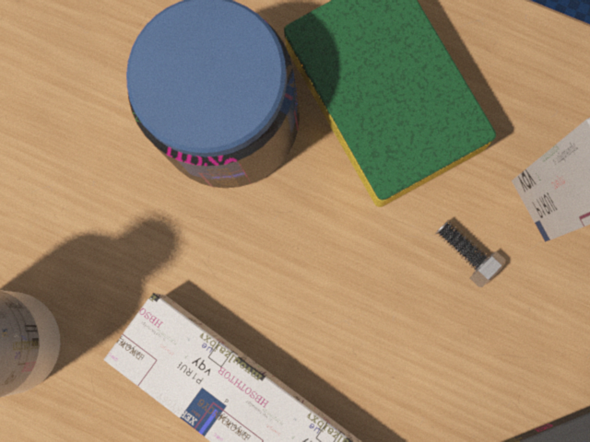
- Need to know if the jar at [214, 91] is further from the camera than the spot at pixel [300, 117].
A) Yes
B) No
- B
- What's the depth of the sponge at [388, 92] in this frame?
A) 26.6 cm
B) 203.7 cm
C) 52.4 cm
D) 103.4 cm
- C
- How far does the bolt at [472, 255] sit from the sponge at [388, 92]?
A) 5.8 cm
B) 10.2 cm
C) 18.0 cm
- B
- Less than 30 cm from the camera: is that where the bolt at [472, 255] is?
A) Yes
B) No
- B
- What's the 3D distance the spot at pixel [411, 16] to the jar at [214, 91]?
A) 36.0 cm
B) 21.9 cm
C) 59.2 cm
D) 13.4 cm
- D
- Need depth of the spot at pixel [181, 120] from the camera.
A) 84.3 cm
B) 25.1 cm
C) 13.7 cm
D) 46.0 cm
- D
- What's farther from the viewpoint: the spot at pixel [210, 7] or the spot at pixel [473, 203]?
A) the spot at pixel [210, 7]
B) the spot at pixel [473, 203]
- B
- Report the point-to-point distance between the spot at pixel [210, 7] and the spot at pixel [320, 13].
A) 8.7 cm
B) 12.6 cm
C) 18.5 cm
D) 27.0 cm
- A
